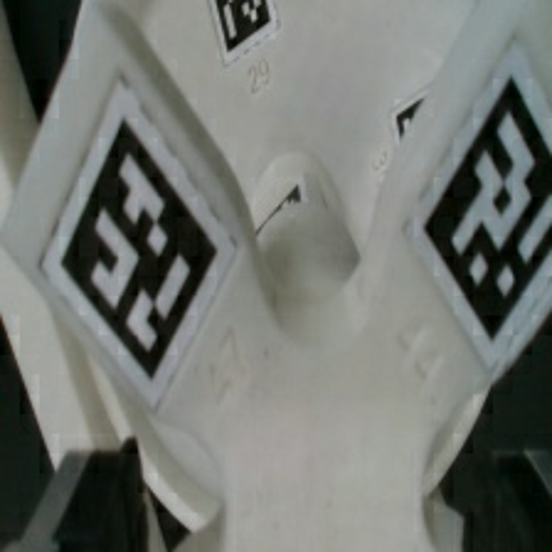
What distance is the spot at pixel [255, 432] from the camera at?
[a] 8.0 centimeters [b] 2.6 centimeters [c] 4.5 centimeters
[a] 8.0 centimeters
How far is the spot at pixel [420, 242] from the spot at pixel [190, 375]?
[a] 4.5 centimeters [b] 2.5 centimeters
[a] 4.5 centimeters
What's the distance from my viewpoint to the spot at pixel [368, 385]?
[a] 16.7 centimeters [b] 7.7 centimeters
[b] 7.7 centimeters
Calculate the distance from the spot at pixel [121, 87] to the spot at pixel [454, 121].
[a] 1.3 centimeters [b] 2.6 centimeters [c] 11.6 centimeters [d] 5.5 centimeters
[d] 5.5 centimeters
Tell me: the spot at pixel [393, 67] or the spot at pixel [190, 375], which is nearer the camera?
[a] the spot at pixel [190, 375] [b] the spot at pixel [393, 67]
[a] the spot at pixel [190, 375]
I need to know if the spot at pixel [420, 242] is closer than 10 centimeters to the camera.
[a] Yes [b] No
[a] Yes
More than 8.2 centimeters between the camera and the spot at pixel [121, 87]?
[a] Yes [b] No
[b] No
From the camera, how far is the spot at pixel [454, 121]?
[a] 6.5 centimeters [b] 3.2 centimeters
[a] 6.5 centimeters
